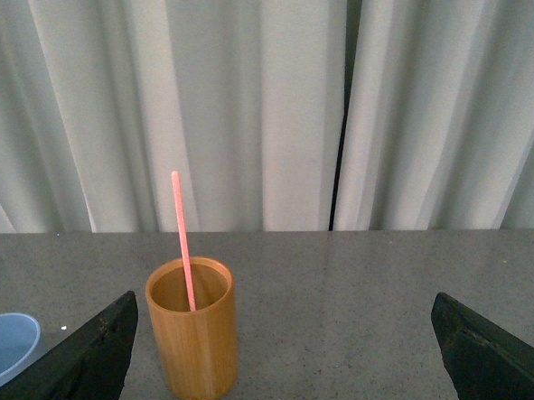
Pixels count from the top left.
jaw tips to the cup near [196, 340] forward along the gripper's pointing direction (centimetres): 14.4
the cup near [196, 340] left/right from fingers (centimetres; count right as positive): -5.4
